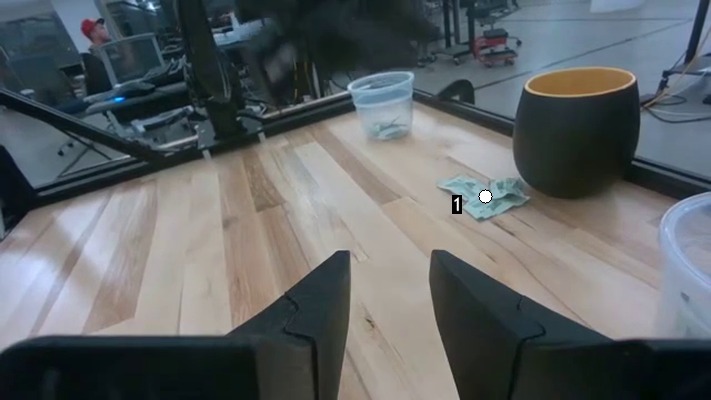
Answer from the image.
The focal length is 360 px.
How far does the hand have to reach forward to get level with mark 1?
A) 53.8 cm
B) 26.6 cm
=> B) 26.6 cm
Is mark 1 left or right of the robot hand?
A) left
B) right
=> B) right
